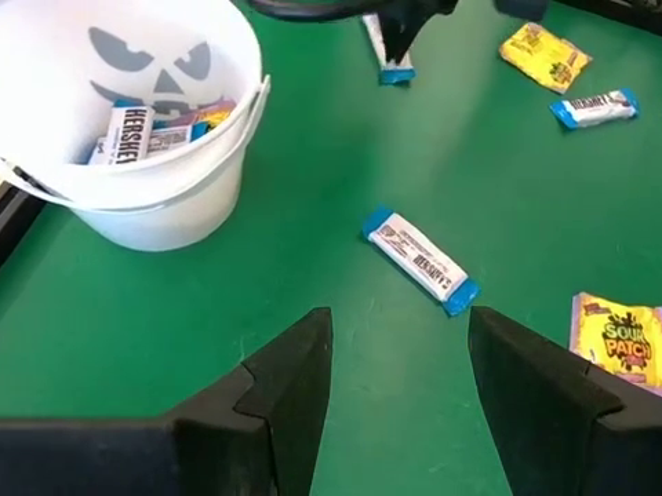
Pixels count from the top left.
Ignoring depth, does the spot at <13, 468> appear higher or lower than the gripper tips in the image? lower
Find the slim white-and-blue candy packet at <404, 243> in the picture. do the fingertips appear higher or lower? lower
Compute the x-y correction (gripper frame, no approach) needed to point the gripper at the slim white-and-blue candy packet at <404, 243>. right: 0.7 inches / down: 2.0 inches
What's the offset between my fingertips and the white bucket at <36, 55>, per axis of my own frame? left: 7.9 inches / up: 2.9 inches / forward: 7.1 inches
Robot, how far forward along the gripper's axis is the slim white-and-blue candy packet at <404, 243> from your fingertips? 8.4 inches
